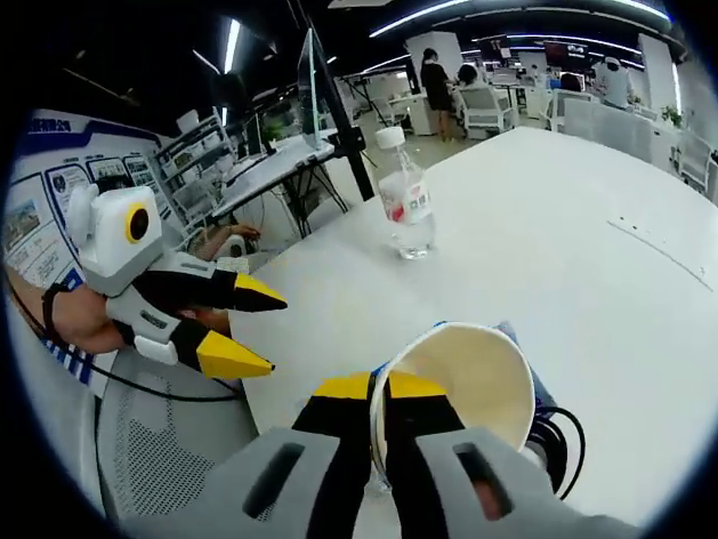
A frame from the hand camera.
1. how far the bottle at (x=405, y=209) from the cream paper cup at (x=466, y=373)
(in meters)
0.204 meters
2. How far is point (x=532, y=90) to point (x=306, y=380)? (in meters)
5.901 meters
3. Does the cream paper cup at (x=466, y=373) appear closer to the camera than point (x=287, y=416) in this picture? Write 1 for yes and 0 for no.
1
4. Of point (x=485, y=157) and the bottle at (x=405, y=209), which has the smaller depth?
The bottle at (x=405, y=209)
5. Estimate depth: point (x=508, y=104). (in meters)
2.185 meters
